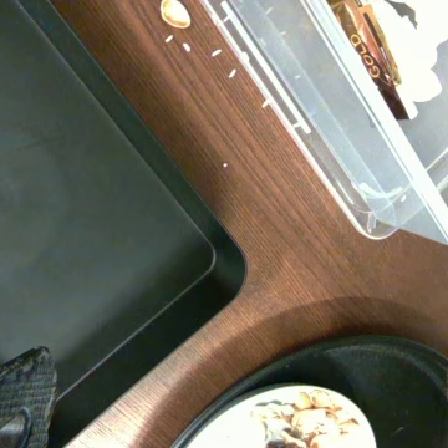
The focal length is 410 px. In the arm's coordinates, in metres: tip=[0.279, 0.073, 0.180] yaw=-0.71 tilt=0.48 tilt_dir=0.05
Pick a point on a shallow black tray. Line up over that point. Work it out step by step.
Shallow black tray: pixel (42, 238)
Going straight down, the gripper lands at: (154, 238)
Error right in the image: about -0.068 m
Error up in the image: about 0.004 m
Image right, in the arm's axes = (cos(yaw), sin(yaw)) = (cos(-0.71), sin(-0.71)) = (0.758, -0.652)
Image up, in the arm's axes = (-sin(yaw), cos(yaw)) = (0.652, 0.758)
Move = error right * image right + error up * image up = -0.068 * (0.758, -0.652) + 0.004 * (0.652, 0.758) = (-0.049, 0.047) m
Goal = tip + move = (0.279, 0.073) + (-0.049, 0.047) = (0.230, 0.120) m
Distance to move = sqrt((-0.049)^2 + 0.047^2) = 0.068 m
Already lined up (within 0.02 m)? 0.068 >= 0.02, so no
